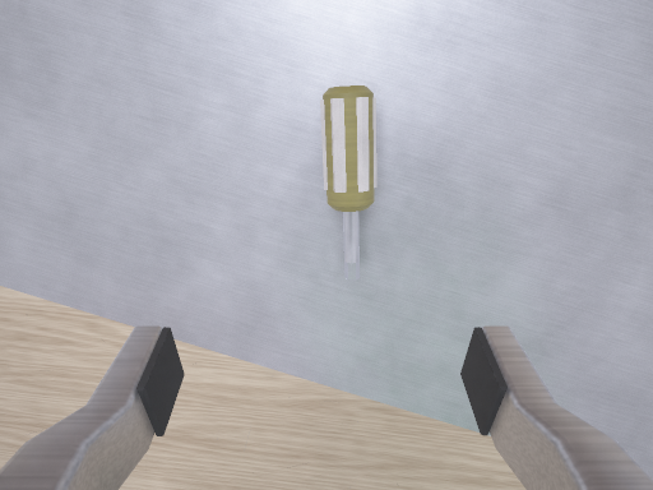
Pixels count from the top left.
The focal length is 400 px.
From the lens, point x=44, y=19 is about 20.1 cm away.
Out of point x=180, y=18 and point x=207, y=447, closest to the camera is point x=180, y=18.
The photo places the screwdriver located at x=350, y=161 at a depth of 18.4 cm.
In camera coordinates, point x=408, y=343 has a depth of 23.6 cm.
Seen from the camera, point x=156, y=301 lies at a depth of 24.4 cm.
